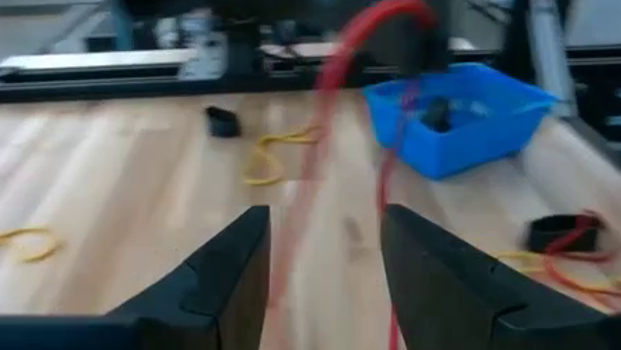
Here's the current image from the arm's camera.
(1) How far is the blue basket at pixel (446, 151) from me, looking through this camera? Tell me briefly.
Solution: About 0.391 m.
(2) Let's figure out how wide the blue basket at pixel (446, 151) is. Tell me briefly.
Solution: The blue basket at pixel (446, 151): about 0.112 m.
